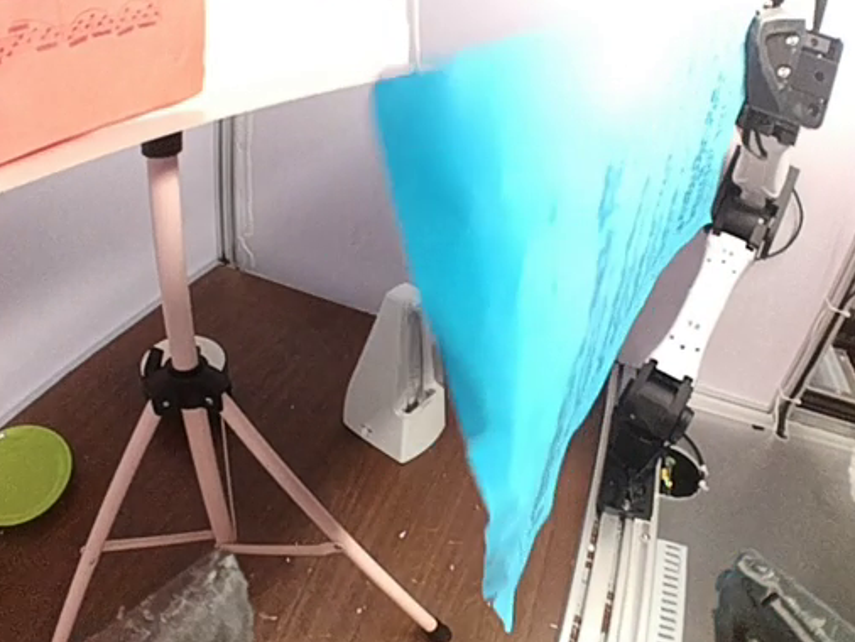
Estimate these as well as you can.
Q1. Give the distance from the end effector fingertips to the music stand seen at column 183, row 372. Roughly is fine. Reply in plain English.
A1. About 0.32 m.

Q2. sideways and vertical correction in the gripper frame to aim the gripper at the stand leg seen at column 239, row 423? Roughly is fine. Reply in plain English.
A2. The alignment correction needed for the stand leg seen at column 239, row 423 in gripper coordinates is 0.17 m left and 0.14 m down.

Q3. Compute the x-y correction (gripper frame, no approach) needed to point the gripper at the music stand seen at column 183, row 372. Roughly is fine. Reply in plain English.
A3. The gripper should go 0.20 m left and 0.10 m down.

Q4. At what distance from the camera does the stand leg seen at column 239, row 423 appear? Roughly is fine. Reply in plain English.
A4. I'd estimate 0.37 m.

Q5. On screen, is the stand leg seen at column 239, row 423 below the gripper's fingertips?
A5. No.

